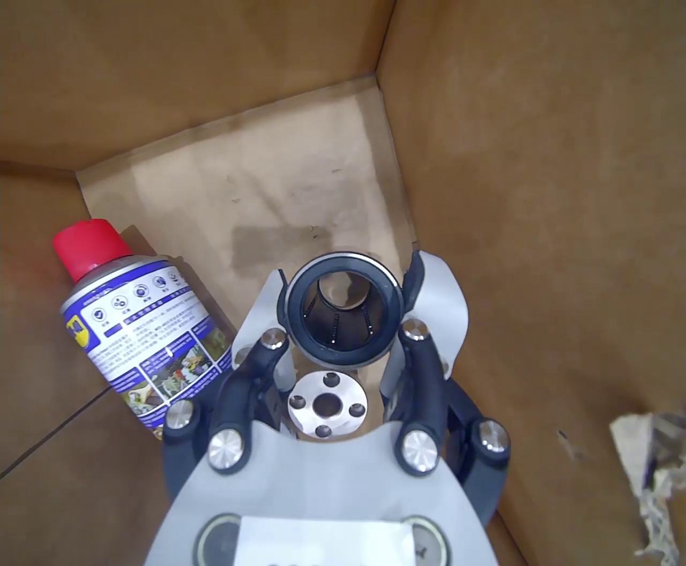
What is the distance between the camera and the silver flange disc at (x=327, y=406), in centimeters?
17.8 cm.

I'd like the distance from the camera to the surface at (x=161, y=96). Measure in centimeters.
12.1 cm.

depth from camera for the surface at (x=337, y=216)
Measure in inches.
6.8 in.

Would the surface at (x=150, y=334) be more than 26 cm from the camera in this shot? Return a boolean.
False

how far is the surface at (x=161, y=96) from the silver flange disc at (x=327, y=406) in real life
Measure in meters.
0.206 m.

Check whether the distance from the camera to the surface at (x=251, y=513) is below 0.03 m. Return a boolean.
False

